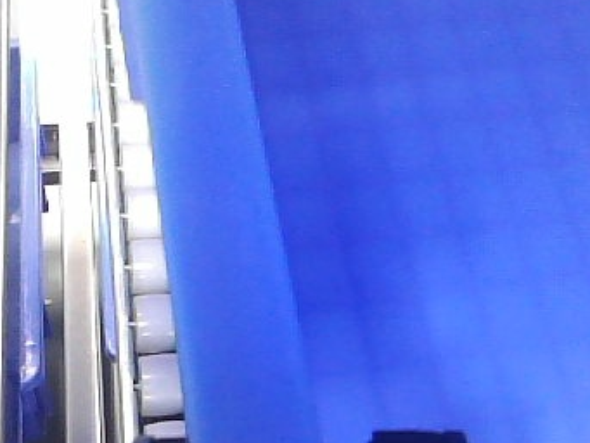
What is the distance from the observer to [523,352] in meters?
0.28

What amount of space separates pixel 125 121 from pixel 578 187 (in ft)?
0.80

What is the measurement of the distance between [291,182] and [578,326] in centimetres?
10.7

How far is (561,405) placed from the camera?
0.27m

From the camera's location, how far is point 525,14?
332 mm

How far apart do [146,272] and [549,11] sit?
0.688 feet

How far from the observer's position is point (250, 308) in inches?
4.34

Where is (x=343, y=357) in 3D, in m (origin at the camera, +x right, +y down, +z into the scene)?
(0.015, 0.043, 0.273)

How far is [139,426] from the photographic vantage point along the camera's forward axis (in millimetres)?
370

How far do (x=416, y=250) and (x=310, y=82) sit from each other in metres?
0.07

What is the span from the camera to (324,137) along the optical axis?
0.30m

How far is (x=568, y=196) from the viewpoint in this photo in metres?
0.30

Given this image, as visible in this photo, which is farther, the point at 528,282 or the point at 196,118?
the point at 528,282

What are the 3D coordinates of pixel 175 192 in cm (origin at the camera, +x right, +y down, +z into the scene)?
(-1.7, -0.4, 12.0)

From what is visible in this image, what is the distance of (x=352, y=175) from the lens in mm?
300

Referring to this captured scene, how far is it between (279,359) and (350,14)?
0.24 m

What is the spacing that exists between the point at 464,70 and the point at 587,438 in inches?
5.40

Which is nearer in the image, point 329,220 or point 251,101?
point 251,101

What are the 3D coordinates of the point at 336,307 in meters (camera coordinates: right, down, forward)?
(0.014, 0.028, 0.280)

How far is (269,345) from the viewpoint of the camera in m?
0.11
